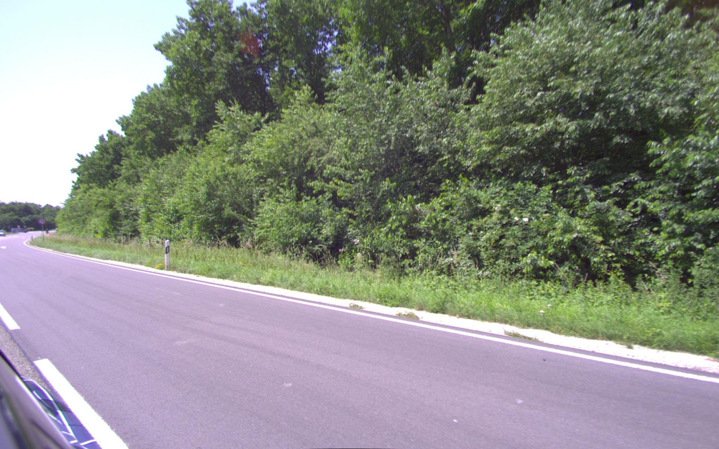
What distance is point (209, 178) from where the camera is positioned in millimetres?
18617

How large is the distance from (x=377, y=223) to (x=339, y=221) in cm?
219

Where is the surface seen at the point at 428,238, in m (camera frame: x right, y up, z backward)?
(2.45, -0.50, -12.31)

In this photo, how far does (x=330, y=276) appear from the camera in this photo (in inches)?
392

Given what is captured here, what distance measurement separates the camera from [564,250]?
8659mm

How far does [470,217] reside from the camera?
11.3m

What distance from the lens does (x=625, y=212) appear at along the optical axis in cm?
885

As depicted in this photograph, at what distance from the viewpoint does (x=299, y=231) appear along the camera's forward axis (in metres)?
13.8

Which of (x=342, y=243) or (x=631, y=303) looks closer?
(x=631, y=303)

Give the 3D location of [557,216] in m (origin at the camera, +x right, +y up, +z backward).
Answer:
(5.09, 0.18, -9.33)

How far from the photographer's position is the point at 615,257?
8.72 metres

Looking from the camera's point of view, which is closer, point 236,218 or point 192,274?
point 192,274

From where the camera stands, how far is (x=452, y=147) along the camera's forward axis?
12876 millimetres

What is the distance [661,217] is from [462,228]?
15.7 feet

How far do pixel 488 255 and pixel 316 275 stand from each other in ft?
15.6

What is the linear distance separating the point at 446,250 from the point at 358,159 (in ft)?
14.0

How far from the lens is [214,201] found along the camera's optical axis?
18.8 meters

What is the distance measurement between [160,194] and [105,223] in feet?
48.1

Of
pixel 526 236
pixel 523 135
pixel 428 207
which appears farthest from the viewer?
pixel 428 207

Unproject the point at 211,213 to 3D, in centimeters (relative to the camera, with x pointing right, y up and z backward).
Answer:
(-762, 52, -1991)

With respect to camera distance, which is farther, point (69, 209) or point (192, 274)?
point (69, 209)

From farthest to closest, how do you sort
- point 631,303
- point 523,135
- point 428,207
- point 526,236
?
point 428,207 → point 523,135 → point 526,236 → point 631,303

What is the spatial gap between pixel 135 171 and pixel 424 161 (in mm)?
31781
